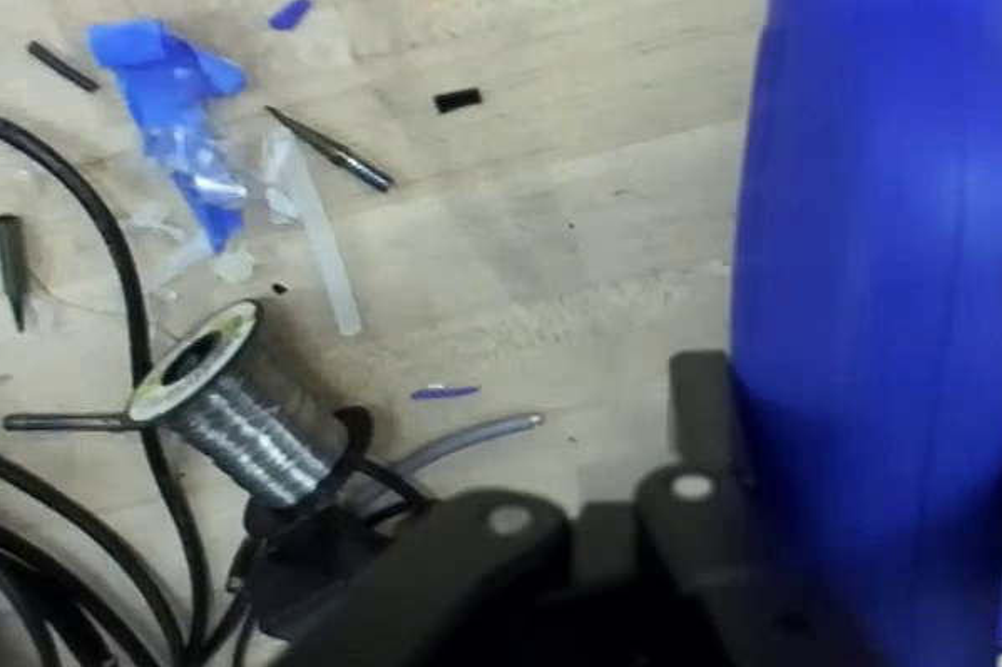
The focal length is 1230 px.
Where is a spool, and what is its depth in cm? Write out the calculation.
Position in the image: (221, 395)
Edges: (177, 345), (328, 496)
Size in the image = sqrt((328 - 177)^2 + (496 - 345)^2) = 214 px
Actual size: about 6.8 cm
Distance = focal length * actual size / size in the image = 1230 * 6.8 / 214 = 39.1 cm
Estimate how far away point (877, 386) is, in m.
0.15
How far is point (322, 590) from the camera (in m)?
0.41
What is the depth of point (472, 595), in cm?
10.7
